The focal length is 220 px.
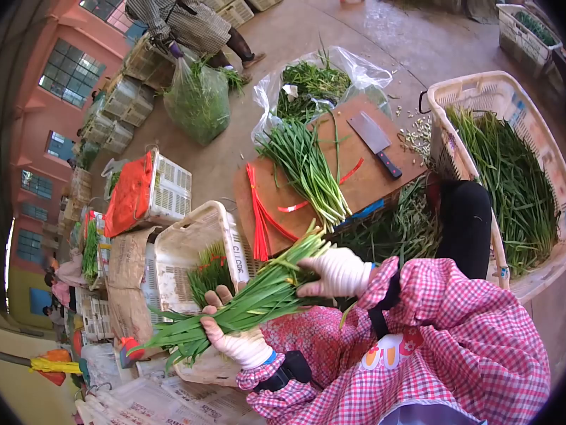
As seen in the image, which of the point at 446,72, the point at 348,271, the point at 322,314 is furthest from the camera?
the point at 446,72

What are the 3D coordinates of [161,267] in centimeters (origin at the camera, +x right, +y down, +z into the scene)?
(-59.8, 27.8, 93.2)

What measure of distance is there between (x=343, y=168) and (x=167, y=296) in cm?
92.6

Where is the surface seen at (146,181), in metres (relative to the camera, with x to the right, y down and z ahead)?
(-0.803, -0.183, 1.097)

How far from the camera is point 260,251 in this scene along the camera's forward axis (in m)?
0.70

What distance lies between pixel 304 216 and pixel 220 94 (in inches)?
45.99

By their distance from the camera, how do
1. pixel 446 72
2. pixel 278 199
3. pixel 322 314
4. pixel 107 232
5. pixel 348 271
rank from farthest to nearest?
pixel 107 232 → pixel 446 72 → pixel 278 199 → pixel 322 314 → pixel 348 271

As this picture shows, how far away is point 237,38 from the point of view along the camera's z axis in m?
1.27

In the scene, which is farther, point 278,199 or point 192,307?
point 192,307

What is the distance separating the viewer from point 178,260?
1.02 metres

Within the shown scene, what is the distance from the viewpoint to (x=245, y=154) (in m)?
1.33

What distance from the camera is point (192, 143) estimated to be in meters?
1.55

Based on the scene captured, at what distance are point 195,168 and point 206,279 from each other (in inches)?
37.67

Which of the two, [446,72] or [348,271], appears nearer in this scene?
[348,271]

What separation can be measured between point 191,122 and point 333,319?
5.004 feet

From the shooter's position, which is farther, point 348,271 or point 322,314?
point 322,314

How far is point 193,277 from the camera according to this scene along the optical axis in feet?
3.30

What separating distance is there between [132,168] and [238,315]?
4.793 feet

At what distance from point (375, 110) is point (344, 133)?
148mm

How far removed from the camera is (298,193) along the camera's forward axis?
2.276ft

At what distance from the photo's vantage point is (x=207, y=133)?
4.771 feet

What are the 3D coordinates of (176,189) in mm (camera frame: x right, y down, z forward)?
(-704, -152, 1319)

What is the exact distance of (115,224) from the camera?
1.19 meters
